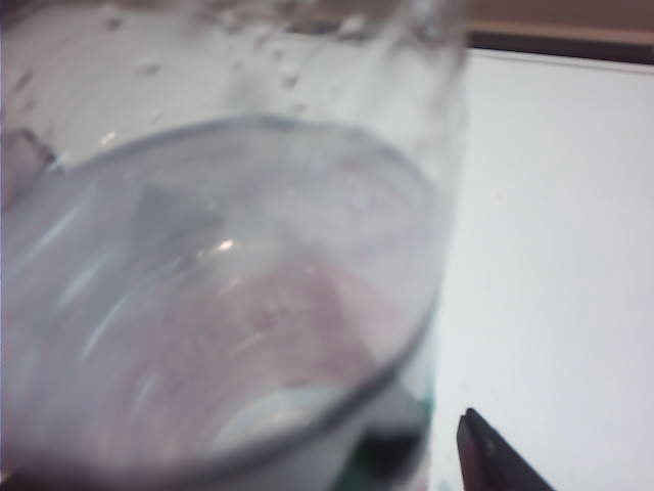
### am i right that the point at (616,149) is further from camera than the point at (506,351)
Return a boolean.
true

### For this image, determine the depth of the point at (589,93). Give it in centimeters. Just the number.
35.2

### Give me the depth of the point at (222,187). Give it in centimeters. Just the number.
30.0

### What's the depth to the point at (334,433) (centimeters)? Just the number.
16.8

